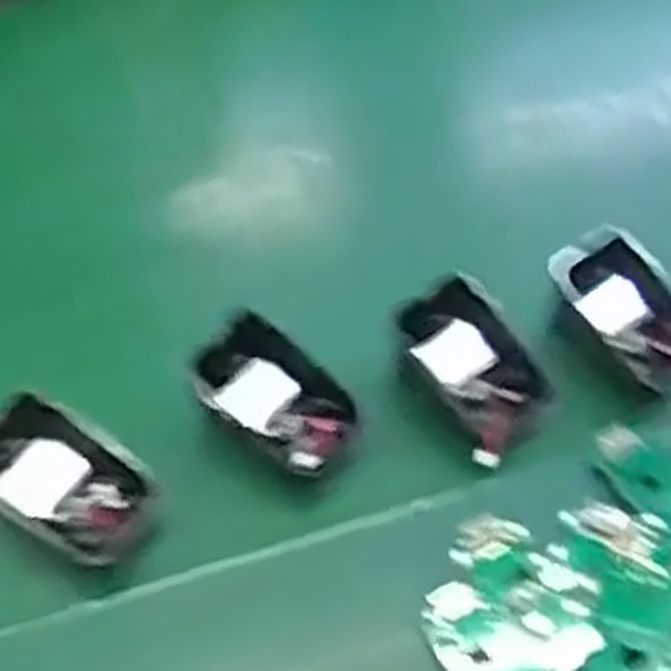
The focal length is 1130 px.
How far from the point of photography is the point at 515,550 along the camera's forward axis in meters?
0.432

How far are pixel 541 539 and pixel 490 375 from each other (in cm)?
7.9

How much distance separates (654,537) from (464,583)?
0.077 meters

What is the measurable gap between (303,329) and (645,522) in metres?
0.439

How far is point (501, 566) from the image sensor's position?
0.427 metres

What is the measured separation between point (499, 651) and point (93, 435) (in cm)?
17.3

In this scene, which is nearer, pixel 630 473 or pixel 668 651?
pixel 668 651

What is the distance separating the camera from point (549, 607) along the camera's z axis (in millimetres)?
417

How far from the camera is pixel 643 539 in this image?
431 millimetres

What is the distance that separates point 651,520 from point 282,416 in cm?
15.2

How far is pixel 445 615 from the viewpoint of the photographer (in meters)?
0.414

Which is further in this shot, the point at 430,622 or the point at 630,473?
the point at 630,473

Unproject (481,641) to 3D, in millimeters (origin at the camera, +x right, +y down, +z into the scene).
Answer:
(53, 112, 408)

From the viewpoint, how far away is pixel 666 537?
0.430 metres

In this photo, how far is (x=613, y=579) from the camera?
42.2 centimetres

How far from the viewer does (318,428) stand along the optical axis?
46.1 cm

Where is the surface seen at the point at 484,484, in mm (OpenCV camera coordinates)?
(63, 63, 471)

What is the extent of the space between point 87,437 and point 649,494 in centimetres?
22.3

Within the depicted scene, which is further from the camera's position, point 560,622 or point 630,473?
point 630,473

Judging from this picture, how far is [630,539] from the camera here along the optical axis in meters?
0.432

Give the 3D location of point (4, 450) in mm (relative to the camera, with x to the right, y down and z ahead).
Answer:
(-125, 44, 433)
